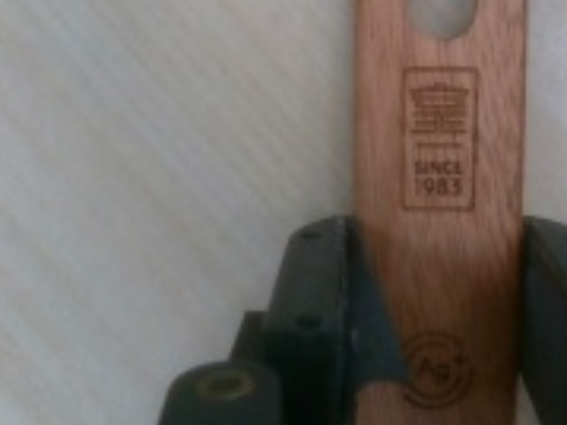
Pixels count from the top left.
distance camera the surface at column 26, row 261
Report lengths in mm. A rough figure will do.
123mm
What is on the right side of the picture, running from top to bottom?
It is a flat wooden piece, like a handle, with a hole near its top and markings on it.
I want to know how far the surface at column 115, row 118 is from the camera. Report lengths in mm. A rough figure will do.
118mm
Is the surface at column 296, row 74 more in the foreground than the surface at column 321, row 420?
no
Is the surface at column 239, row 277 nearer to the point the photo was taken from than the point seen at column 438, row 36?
no
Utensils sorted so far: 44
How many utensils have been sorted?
44 utensils
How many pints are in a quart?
There are two pints in a quart.
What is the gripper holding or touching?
A flat wooden handle
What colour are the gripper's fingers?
The gripper's fingers are dark grey or black.
